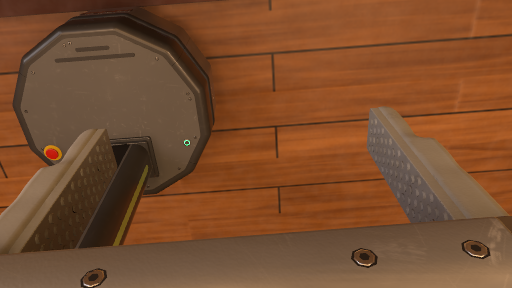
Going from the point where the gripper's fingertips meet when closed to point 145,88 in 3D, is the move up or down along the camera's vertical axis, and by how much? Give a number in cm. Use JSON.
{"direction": "up", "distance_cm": 14.0}

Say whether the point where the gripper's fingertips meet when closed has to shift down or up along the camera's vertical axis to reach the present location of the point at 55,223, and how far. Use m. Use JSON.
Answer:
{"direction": "down", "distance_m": 0.027}

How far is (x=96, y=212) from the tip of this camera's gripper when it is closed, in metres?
0.693

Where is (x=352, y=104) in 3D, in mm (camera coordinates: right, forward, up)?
(330, 1287, 135)

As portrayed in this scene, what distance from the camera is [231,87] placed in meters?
1.243

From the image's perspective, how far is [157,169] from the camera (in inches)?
42.32

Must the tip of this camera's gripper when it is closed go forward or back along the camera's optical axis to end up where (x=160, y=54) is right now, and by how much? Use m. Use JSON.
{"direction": "forward", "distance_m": 0.759}

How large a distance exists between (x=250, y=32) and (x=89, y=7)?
47.5 centimetres

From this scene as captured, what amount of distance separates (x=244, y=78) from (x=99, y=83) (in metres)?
0.458

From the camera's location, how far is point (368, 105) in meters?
1.291

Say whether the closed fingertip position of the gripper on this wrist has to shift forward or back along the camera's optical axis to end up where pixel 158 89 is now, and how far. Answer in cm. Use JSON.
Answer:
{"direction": "forward", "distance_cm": 80.2}

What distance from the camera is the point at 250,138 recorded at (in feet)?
4.393

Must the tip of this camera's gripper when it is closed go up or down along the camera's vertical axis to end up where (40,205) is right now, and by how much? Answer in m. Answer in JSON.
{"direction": "down", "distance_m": 0.021}

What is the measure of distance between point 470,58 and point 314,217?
797mm

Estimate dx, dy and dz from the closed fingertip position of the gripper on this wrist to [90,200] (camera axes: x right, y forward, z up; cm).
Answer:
(-5.4, -2.5, -2.3)

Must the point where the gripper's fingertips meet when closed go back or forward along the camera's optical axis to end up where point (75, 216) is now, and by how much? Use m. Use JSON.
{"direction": "back", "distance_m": 0.037}

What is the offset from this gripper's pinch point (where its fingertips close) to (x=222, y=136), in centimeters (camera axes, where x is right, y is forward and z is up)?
(-11.2, 116.8, 2.4)

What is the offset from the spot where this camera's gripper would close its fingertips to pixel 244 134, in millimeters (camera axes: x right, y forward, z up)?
(-34, 1167, 31)

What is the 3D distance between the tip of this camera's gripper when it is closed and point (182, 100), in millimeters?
847

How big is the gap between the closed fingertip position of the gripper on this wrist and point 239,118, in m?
1.140
